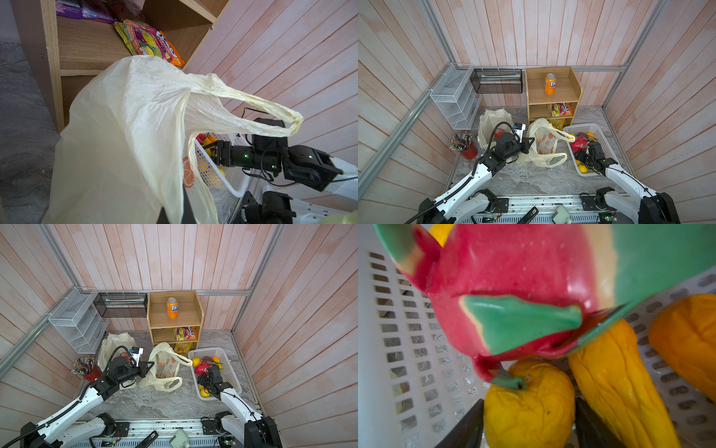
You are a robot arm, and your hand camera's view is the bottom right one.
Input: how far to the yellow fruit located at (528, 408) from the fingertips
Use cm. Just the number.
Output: 2.7
